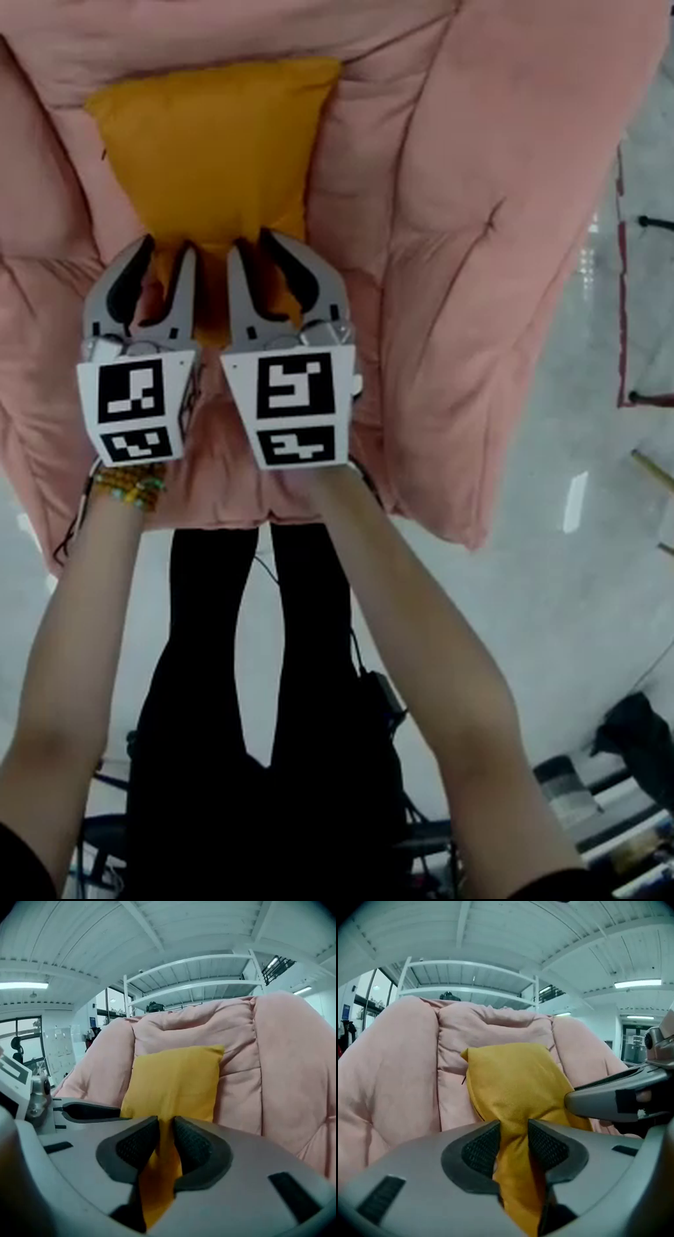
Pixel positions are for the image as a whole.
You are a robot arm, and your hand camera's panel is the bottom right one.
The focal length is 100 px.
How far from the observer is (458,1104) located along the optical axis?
174mm

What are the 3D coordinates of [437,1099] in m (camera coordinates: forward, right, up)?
(0.173, -0.135, -0.059)

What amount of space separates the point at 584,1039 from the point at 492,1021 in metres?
0.299

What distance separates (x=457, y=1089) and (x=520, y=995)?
228.3 centimetres

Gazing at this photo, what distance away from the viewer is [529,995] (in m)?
1.584

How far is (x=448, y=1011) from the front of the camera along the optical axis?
8.45 inches

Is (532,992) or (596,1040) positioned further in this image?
(532,992)

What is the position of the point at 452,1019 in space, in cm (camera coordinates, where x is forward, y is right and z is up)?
(21.0, -12.9, 11.7)

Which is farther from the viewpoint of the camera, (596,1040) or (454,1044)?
(596,1040)

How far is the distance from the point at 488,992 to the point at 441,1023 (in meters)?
1.273

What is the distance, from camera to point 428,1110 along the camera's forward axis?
0.435 feet

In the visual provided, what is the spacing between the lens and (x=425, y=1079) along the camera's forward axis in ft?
0.488

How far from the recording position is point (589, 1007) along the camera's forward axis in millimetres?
2889

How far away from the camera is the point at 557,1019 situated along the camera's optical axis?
1.150 ft

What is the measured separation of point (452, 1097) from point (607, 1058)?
16.26 inches

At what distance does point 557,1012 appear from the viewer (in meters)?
4.236

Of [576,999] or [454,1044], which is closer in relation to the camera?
[454,1044]
